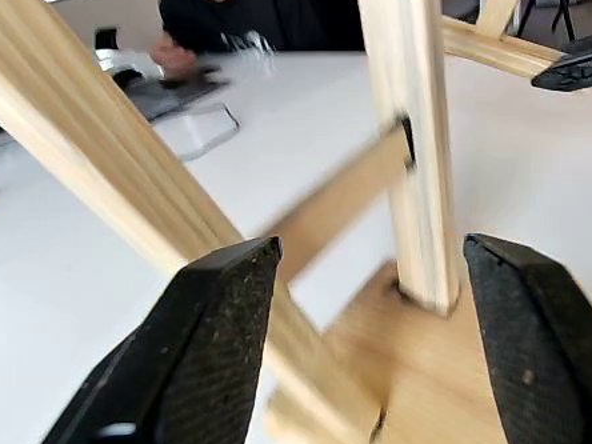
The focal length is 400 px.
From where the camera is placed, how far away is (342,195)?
0.581 feet

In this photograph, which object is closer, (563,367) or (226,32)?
(563,367)

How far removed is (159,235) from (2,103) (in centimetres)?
4.3

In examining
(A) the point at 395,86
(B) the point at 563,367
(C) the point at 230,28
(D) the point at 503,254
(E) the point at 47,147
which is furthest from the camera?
(C) the point at 230,28

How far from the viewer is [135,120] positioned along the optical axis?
0.374ft

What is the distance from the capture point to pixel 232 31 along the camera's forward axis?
1.002 metres

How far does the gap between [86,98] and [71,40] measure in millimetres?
13

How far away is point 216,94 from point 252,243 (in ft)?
2.712

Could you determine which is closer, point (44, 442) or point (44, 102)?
point (44, 442)

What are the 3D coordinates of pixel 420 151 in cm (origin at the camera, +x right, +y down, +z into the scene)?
(6.4, -3.7, 20.2)

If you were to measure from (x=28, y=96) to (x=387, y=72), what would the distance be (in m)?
0.148

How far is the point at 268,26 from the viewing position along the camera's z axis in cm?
96.7

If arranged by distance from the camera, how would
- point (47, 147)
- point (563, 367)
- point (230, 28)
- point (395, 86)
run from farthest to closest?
point (230, 28) → point (395, 86) → point (47, 147) → point (563, 367)

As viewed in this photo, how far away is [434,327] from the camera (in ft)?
0.821

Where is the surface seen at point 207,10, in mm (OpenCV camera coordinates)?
(-204, -500, 996)

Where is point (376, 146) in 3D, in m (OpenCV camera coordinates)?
(0.038, -0.036, 0.188)

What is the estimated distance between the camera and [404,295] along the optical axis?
0.904 feet

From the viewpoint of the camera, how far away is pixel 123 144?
111 mm

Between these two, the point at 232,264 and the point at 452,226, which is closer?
the point at 232,264

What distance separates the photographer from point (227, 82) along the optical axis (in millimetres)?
907

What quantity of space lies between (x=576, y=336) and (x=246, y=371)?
5.7 centimetres

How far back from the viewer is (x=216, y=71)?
38.68 inches
